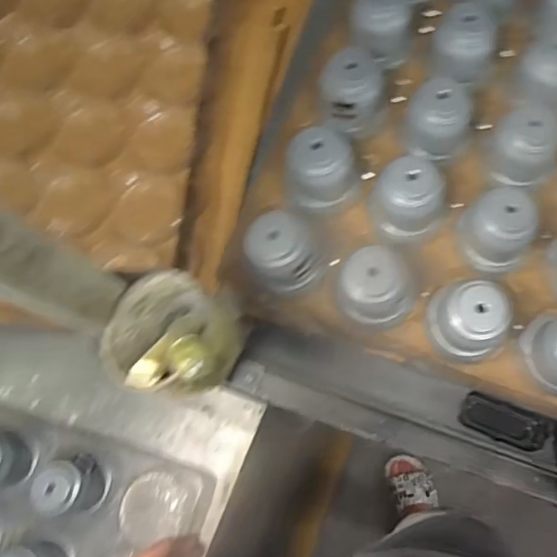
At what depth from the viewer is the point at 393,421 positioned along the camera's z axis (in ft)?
2.329

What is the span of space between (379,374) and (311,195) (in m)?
0.279

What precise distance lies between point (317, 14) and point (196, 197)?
43.6cm

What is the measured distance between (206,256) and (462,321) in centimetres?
45.9

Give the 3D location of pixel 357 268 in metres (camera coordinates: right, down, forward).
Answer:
(0.086, -0.011, 0.539)

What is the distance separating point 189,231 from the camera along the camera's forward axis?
2.658 feet

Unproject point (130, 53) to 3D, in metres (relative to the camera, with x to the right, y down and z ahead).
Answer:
(-0.213, -0.341, 0.860)

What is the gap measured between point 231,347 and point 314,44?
0.719m

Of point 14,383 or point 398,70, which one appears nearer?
point 398,70

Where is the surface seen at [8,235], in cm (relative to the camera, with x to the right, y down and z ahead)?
(-13.5, -2.2, 30.4)

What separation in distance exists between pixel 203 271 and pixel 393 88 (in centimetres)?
39.5

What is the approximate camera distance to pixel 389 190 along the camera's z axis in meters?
0.559

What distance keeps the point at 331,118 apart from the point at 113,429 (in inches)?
22.43

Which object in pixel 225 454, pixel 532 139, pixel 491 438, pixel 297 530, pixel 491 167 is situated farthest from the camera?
pixel 297 530

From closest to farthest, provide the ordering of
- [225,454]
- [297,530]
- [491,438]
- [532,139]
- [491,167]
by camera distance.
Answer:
[532,139], [491,167], [491,438], [225,454], [297,530]

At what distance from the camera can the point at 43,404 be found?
0.855 meters

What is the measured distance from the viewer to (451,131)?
1.878ft

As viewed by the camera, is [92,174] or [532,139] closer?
[532,139]

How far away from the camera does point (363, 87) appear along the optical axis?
23.59 inches

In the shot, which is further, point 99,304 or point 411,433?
point 411,433

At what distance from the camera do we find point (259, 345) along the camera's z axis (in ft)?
2.508

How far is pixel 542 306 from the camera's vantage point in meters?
0.532

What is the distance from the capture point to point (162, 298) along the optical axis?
1.488ft
